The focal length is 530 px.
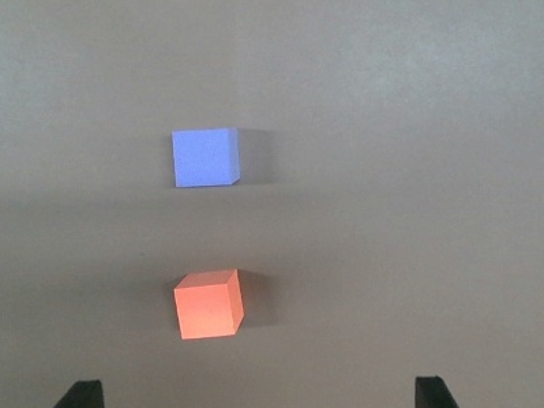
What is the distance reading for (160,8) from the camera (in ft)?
1.986

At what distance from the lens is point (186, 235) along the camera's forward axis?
651mm

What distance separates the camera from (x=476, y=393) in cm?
63.9

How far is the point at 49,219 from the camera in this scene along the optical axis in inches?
26.35

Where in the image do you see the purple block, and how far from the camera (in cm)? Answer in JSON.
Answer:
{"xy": [205, 157], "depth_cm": 55.8}

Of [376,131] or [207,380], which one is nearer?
[376,131]

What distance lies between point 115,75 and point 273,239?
0.882 ft

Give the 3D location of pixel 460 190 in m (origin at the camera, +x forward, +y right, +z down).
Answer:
(0.598, 0.217, -0.016)

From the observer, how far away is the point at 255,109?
0.612 metres

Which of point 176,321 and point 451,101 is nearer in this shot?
point 451,101

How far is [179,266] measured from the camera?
660mm

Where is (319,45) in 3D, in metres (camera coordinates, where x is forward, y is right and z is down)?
(0.590, 0.054, -0.178)

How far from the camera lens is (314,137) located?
60.9 cm

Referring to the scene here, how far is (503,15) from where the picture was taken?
0.559 metres

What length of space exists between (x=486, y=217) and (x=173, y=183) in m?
0.370

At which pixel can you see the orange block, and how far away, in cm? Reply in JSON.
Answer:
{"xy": [210, 302], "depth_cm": 59.2}

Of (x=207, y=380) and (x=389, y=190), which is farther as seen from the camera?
(x=207, y=380)

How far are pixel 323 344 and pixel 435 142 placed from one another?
27.9 centimetres

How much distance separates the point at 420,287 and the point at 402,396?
143 millimetres
